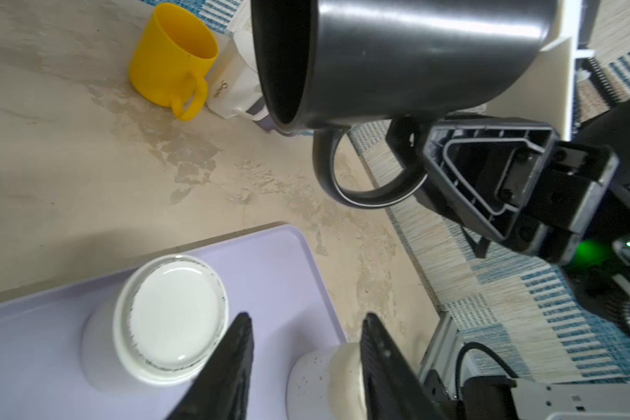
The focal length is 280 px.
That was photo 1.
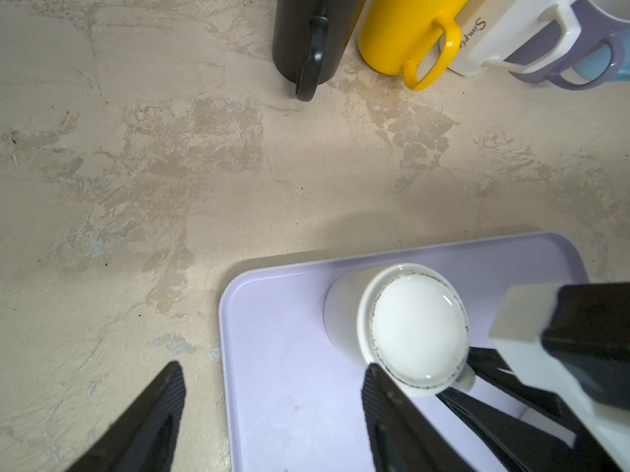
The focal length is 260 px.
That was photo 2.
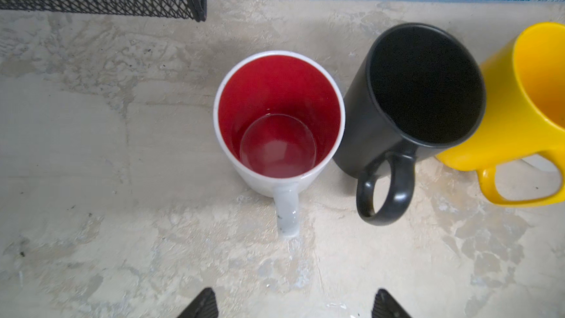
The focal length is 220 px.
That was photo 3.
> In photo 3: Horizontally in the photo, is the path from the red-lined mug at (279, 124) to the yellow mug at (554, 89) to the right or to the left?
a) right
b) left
a
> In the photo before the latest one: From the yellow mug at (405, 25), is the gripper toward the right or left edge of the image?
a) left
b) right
a
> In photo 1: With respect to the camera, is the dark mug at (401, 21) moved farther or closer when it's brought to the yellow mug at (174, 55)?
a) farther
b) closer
a
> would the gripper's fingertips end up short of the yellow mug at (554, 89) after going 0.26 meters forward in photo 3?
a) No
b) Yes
a
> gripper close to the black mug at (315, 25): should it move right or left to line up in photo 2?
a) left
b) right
b
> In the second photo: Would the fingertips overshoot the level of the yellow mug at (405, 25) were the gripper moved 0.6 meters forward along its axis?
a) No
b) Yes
b
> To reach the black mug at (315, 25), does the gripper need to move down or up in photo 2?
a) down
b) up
b
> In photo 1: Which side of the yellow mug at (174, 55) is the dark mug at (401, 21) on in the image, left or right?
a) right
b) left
a
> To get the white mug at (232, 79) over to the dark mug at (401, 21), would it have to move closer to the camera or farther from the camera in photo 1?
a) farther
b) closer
b
